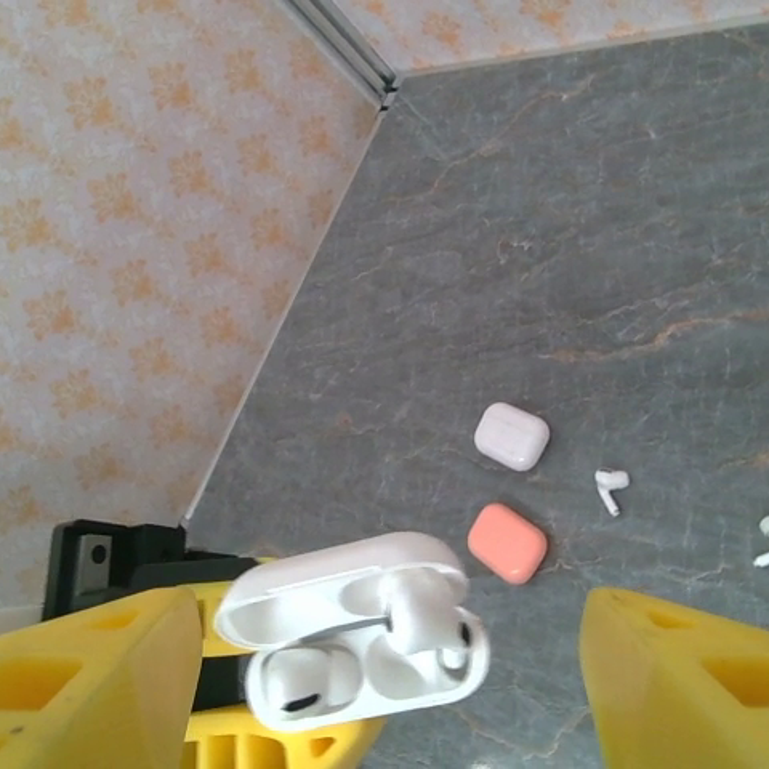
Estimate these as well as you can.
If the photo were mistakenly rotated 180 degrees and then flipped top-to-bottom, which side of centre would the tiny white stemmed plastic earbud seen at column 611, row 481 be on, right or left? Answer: left
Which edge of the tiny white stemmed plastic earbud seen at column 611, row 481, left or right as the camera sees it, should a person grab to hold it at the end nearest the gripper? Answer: left
